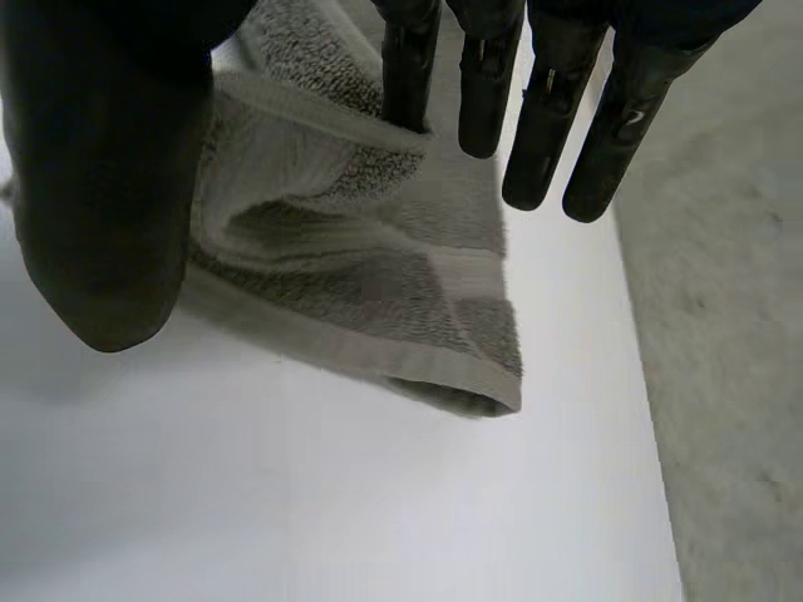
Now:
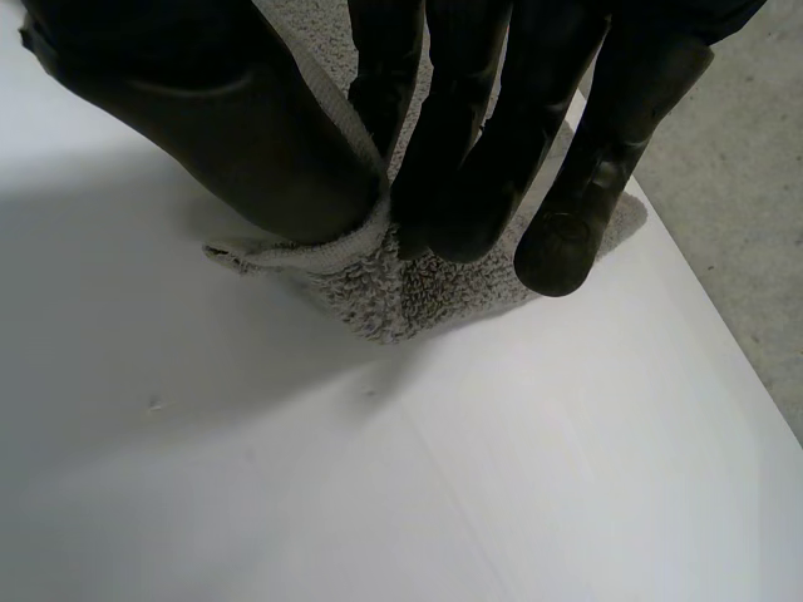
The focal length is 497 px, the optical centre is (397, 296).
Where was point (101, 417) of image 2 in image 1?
[82, 406]
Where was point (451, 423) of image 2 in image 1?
[323, 505]
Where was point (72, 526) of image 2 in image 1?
[33, 467]
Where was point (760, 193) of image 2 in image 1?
[743, 419]
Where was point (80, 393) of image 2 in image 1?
[78, 387]
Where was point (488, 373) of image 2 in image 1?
[376, 479]
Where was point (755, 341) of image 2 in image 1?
[691, 551]
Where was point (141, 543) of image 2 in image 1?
[66, 496]
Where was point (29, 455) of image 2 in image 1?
[31, 414]
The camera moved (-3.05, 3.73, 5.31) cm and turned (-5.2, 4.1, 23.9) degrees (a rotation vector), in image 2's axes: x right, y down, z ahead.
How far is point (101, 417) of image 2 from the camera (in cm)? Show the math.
Match in image 1: (82, 406)
Lens distortion: small
With the camera's turn undone = (82, 406) rotated by (5.2, -4.1, -23.9) degrees = (105, 491)
Disparity in y = 491 − 417 = 74 px
Pixels from centre = 491 − 296 = 195 px
Depth = (focal length × move down − pixels from centre × move ahead) ÷ disparity = (497 × 3.73 − 195 × 5.31) ÷ 74 = (1853.81 − 1035.45) ÷ 74 = 818.36 ÷ 74 = 11.1 cm
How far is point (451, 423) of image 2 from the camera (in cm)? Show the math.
Match in image 1: (323, 505)
Lens distortion: small
With the camera's turn undone = (323, 505) rotated by (5.2, -4.1, -23.9) degrees = (370, 475)
Disparity in x = 370 − 451 = -81 px
Pixels from centre = 370 − 397 = -27 px
Depth = (focal length × move right − pixels from centre × move ahead) ÷ disparity = (497 × (-3.05) − (-27) × 5.31) ÷ (-81) = (-1515.85 − (-143.37)) ÷ (-81) = -1372.48 ÷ (-81) = 16.9 cm
